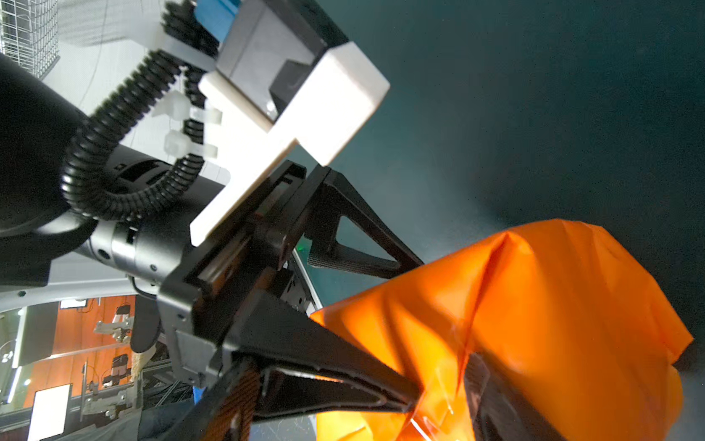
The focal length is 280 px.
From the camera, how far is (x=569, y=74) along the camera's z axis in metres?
0.197

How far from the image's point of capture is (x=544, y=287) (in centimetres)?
9.5

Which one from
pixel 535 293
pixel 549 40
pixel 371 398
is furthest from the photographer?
pixel 549 40

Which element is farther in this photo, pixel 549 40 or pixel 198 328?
pixel 549 40

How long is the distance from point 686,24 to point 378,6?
29.7 cm

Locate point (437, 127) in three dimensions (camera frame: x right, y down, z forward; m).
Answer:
(0.084, -0.086, 0.277)

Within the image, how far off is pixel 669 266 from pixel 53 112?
11.74 inches

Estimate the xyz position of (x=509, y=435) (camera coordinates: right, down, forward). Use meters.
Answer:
(0.037, 0.047, 0.067)

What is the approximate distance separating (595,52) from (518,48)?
54 millimetres

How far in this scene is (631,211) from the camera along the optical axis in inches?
6.65

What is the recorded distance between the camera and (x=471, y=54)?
0.834 feet

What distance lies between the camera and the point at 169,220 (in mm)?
129

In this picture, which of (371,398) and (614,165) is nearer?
(371,398)

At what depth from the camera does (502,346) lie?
0.096m

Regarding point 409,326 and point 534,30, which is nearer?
point 409,326

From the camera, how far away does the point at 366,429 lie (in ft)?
0.433

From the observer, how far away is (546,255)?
10.0 centimetres

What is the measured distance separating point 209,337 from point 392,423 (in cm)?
8.3

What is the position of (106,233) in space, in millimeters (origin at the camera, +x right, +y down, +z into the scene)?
(-116, 6, 132)

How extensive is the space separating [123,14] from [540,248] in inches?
24.12

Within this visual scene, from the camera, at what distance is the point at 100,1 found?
1.326ft

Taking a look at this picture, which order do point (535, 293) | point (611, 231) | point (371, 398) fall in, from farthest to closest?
point (611, 231), point (371, 398), point (535, 293)

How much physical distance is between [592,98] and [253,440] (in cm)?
67.5
